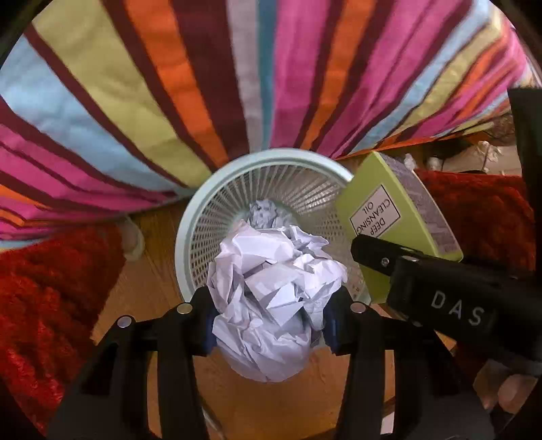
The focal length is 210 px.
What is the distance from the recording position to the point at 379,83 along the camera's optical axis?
11.8 cm

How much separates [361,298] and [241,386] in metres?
0.45

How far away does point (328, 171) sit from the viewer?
0.23 meters

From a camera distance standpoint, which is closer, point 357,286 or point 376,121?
point 376,121

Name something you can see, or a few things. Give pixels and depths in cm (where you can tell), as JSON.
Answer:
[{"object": "paper ball", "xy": [271, 298]}, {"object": "bed", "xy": [169, 84], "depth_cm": 8.1}, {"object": "bin", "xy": [190, 236], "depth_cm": 21.1}]

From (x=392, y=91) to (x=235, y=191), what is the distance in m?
0.22

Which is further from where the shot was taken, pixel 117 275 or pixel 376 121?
pixel 117 275

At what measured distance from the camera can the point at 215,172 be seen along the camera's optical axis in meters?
0.23

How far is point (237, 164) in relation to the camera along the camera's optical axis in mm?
210

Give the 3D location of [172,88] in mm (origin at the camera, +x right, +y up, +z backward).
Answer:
(-52, 69, -84)

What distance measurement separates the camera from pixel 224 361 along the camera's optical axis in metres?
0.43

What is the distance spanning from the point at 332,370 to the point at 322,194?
514mm

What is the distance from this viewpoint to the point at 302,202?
35.7cm

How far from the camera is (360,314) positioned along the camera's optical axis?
0.228 ft

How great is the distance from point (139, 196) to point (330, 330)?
236 millimetres

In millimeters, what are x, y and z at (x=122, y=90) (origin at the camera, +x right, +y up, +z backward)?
(-74, 65, -68)

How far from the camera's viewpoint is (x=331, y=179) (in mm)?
243

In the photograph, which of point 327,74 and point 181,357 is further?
point 327,74
